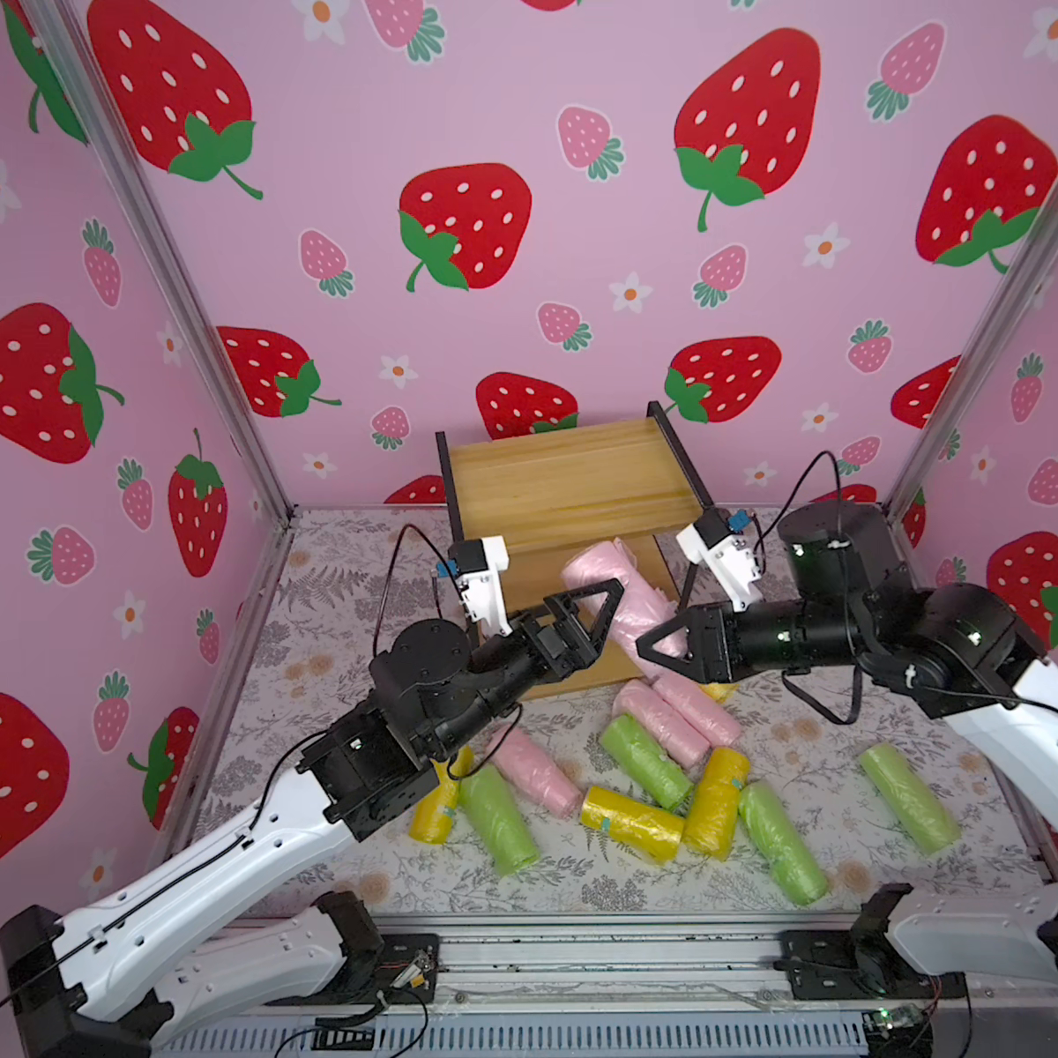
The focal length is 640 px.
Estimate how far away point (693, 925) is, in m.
0.80
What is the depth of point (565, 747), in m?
0.93
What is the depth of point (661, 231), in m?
0.89
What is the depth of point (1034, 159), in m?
0.81
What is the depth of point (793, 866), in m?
0.79
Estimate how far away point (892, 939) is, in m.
0.63
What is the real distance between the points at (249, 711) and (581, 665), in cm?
66.8
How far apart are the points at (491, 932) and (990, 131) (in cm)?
115.9
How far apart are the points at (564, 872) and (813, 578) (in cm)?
55.4
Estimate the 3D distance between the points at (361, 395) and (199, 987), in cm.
85.3
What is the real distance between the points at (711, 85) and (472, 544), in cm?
63.6
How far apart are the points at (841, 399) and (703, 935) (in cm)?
85.0
